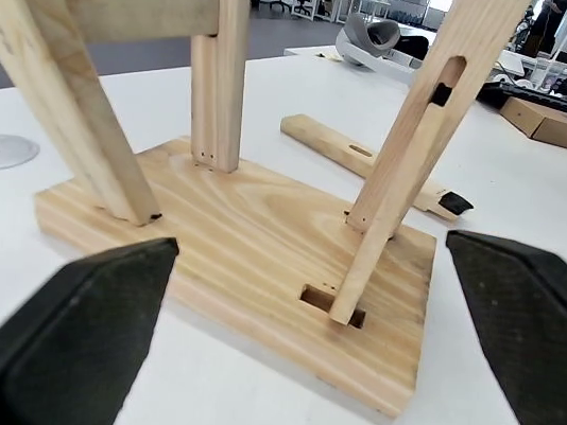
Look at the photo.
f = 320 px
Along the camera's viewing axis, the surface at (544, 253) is 65 millimeters out.
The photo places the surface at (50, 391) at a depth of 53 millimeters.
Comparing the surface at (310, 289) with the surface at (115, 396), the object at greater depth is the surface at (310, 289).
